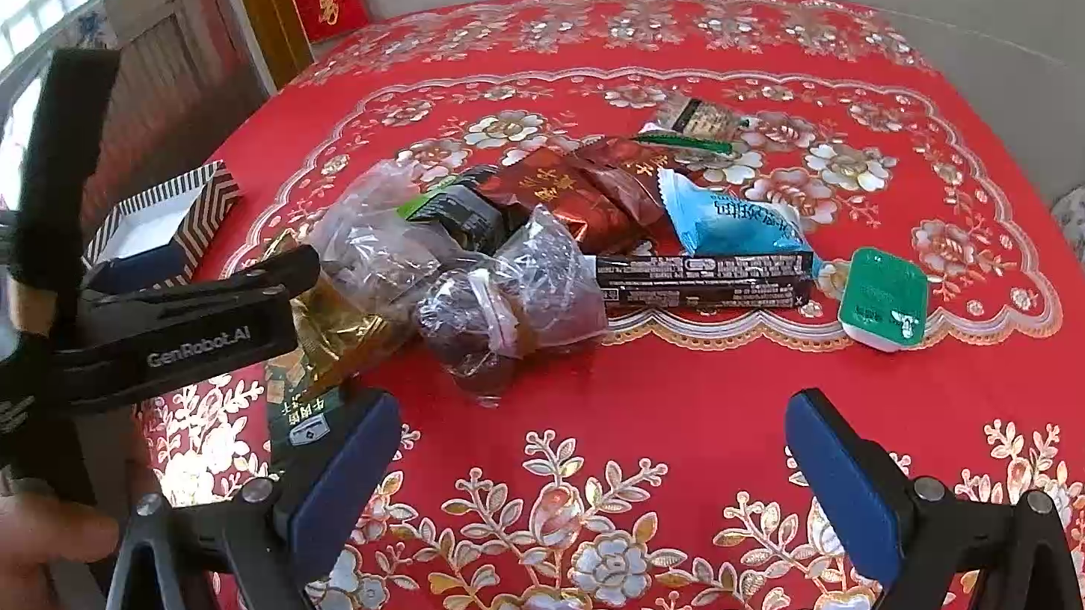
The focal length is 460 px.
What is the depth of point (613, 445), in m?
0.168
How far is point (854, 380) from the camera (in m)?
0.172
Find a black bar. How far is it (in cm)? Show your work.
Position in the image: (703, 279)
Opposite edges: (704, 256), (706, 310)
Apparent size = sqrt((706 - 704)^2 + (310 - 256)^2) = 54 px
Real size ≈ 2.5 cm
Depth = focal length * real size / apparent size = 460 * 2.5 / 54 = 21.3 cm
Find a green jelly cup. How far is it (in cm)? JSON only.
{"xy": [881, 297], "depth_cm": 17.9}
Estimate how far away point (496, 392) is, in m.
0.186
